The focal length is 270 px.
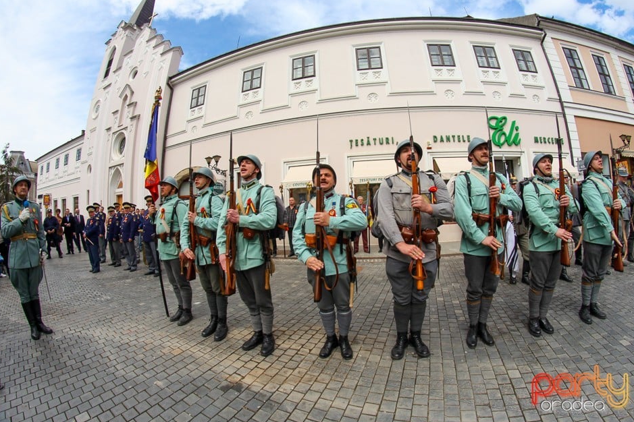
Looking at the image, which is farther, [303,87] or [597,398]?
[303,87]

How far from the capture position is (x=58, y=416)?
2322mm

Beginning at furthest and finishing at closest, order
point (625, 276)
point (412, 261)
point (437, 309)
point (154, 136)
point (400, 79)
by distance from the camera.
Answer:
1. point (400, 79)
2. point (154, 136)
3. point (625, 276)
4. point (437, 309)
5. point (412, 261)

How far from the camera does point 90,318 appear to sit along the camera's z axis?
464 cm

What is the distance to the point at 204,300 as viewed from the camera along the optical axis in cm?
529

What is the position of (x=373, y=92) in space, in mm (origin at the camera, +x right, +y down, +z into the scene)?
(2690, -5699, 12881)

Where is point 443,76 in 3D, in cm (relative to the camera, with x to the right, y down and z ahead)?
(609, -646, 1288)

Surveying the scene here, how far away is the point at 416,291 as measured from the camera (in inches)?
114

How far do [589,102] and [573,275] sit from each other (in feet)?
46.3

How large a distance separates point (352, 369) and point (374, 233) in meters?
1.47

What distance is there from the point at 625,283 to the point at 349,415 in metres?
6.15

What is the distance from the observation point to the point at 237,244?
3265mm

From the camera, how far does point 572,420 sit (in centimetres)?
195

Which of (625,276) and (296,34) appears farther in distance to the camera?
(296,34)

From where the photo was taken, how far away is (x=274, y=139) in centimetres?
1380

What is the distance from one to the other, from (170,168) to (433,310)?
1731 centimetres

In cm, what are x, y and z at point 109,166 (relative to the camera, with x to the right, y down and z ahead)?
(-1537, -328, 2018)

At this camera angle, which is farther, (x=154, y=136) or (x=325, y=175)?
(x=154, y=136)

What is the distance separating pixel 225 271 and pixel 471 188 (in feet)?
9.86

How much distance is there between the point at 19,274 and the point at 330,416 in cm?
493

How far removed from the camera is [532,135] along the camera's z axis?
13094 millimetres

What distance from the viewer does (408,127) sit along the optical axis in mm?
12615

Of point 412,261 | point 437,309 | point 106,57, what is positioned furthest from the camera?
point 106,57
